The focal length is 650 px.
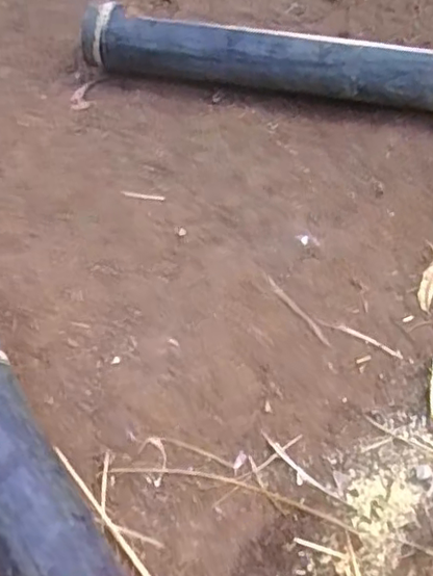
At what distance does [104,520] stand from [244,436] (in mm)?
144

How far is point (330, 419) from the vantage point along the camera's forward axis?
625 mm

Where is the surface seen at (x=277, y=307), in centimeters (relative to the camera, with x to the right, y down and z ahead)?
(6.3, 2.0, 67.7)

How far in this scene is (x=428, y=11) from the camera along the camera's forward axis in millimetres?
853

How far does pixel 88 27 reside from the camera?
0.764 meters

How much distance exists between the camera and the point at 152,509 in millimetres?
601

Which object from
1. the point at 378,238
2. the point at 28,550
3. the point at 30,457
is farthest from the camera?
the point at 378,238

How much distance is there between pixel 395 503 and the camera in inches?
23.01

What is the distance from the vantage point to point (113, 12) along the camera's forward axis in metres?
0.759

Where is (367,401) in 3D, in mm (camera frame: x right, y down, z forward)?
(147, 110, 633)

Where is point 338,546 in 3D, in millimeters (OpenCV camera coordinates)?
(106, 223, 572)

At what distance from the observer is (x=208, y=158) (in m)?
0.764

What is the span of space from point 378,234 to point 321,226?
63 millimetres

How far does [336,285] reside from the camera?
682mm

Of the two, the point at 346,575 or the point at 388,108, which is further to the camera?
the point at 388,108

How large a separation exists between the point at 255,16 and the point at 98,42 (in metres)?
0.232

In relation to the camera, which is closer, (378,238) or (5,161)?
(378,238)

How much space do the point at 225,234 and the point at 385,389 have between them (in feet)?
0.786

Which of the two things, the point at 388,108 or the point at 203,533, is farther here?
the point at 388,108

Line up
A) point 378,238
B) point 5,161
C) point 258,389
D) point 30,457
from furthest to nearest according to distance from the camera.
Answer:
1. point 5,161
2. point 378,238
3. point 258,389
4. point 30,457

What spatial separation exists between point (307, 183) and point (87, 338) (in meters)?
0.298

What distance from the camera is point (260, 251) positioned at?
0.711 meters

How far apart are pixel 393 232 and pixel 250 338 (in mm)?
199
